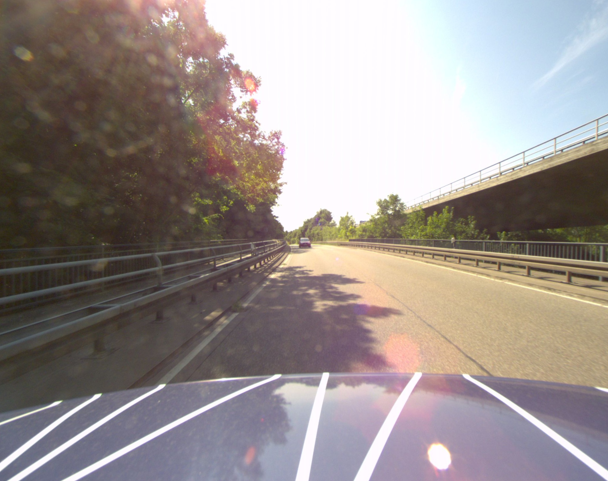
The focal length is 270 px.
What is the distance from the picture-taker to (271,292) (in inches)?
330

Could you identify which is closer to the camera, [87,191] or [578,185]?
[87,191]

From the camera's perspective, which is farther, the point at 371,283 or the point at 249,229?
the point at 249,229

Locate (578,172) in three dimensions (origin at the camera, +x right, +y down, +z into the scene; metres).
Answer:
(17.26, -4.23, 15.63)

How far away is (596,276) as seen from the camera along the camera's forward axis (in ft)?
18.1

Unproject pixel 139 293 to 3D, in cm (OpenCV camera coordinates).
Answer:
(-452, 147, 805)

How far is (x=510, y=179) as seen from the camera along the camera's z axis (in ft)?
60.3

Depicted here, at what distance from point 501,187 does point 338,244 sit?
86.0ft

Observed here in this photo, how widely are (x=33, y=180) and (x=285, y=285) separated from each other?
7.15m

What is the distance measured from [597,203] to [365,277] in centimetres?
1875

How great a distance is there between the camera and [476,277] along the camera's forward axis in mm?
9116

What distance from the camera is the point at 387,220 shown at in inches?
1226

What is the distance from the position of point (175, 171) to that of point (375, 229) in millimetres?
24896

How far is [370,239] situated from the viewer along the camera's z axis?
1394 inches

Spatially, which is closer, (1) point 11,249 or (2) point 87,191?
(1) point 11,249

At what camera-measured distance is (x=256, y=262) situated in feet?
36.6

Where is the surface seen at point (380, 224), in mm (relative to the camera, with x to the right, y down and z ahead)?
(9293, -1832, 31681)

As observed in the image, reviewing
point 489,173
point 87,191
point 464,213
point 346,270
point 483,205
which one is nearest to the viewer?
point 87,191

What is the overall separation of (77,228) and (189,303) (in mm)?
7741

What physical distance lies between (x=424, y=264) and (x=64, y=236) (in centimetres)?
1420

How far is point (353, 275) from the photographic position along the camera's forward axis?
11.2 metres

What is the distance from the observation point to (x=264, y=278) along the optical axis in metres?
10.8

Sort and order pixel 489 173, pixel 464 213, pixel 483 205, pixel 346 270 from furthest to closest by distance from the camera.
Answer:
1. pixel 464 213
2. pixel 483 205
3. pixel 489 173
4. pixel 346 270
